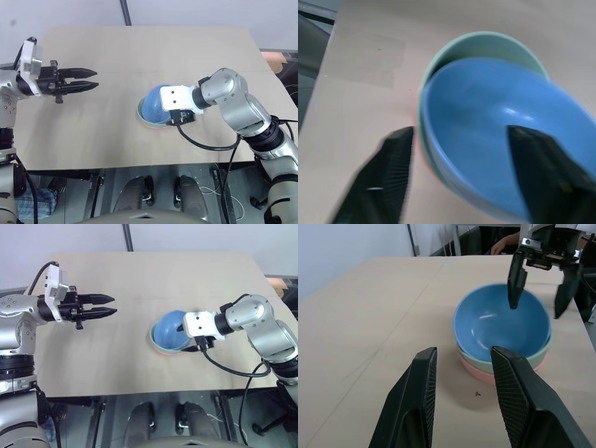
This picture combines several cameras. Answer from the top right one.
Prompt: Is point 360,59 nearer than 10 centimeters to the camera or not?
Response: No

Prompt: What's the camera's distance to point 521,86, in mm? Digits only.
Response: 171

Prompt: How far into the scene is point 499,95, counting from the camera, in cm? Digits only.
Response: 17.5

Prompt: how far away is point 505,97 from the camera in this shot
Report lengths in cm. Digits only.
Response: 17.6

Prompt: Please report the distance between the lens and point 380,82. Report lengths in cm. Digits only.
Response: 19.6

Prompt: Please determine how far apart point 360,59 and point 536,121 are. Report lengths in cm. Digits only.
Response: 19.2

